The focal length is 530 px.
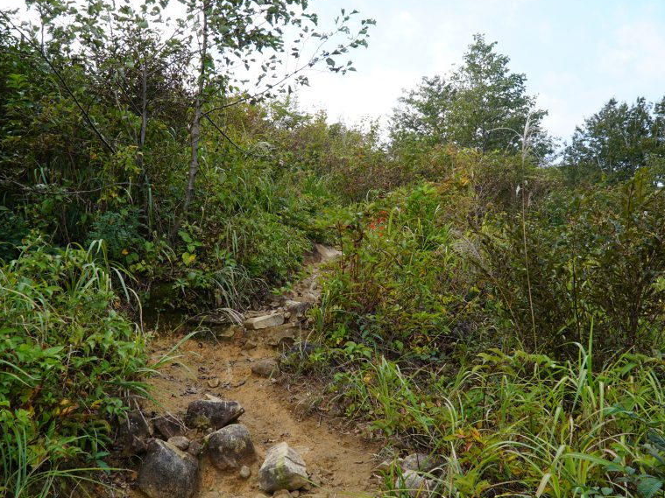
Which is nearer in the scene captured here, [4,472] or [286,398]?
[4,472]

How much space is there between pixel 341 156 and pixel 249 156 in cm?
351

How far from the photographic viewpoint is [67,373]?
2.75 meters

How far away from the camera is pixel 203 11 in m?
4.56

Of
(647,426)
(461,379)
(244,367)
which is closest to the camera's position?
(647,426)

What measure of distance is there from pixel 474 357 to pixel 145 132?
342 centimetres

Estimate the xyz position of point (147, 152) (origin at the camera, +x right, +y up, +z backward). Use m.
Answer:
(-1.67, 0.87, -4.72)

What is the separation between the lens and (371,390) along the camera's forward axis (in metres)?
3.55

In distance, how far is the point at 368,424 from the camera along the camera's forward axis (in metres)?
3.48

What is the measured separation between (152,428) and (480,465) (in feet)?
6.14

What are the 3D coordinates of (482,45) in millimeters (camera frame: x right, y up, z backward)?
(8508, 11610, -31199)

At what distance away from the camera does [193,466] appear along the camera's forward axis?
9.72 feet

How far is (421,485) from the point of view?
264cm

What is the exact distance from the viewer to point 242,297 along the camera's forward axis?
4.93 metres

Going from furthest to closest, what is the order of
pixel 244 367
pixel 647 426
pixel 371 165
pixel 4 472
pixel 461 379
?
pixel 371 165
pixel 244 367
pixel 461 379
pixel 647 426
pixel 4 472

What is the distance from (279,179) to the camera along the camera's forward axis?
6802 millimetres

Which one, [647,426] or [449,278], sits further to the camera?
[449,278]

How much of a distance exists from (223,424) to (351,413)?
0.85m

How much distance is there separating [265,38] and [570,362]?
3535mm

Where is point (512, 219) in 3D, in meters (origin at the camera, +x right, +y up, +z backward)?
(1.26, 0.21, -3.81)

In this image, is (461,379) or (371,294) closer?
(461,379)

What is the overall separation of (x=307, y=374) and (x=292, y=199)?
304 centimetres

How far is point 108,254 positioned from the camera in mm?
4312
